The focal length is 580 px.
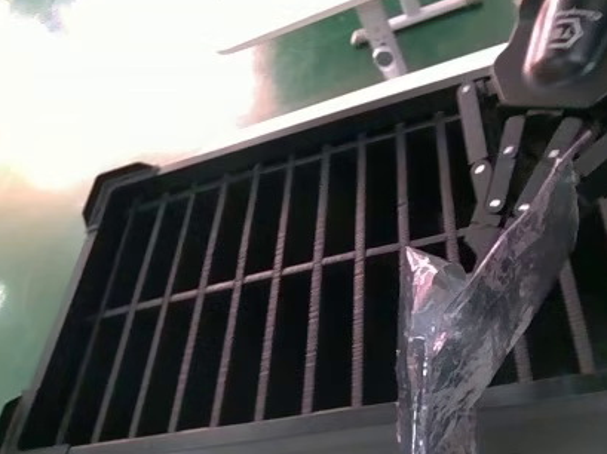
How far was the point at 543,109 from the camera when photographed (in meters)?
0.26

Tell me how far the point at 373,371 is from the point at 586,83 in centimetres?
26.4

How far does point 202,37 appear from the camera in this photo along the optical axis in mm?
3083

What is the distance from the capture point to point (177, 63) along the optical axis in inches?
119.15

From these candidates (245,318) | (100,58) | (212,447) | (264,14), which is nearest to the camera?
(212,447)

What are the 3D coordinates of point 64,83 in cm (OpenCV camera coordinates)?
(-131.6, -79.0, 342.0)

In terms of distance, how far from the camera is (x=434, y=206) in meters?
0.52

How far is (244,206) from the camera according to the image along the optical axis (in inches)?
24.37

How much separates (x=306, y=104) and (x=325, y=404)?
6.514 feet

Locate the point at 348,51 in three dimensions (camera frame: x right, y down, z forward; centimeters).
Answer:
(18.7, -72.1, 243.3)

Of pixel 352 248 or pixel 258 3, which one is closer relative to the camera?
pixel 352 248

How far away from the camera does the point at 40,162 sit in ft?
9.65

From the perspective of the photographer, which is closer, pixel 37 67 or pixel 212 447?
pixel 212 447

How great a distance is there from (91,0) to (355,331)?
426.4 centimetres

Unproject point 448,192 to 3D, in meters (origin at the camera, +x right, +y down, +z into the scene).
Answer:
(0.123, -0.030, 0.487)

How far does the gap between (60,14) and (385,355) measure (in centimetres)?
438.3

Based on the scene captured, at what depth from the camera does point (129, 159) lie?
2.62 metres

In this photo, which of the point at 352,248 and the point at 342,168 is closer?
the point at 352,248

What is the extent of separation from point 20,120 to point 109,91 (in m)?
0.59

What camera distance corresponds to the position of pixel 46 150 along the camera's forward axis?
9.825 ft

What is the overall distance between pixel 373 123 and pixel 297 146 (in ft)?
0.27

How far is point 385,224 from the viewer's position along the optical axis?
52.3 cm

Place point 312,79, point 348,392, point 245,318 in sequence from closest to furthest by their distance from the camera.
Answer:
point 348,392
point 245,318
point 312,79
